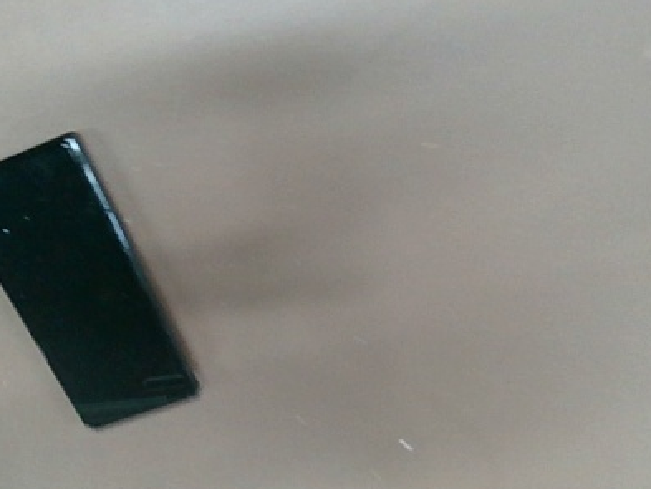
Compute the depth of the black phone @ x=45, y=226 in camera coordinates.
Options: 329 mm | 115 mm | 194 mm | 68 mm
329 mm
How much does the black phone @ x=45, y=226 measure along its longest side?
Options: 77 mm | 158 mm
158 mm
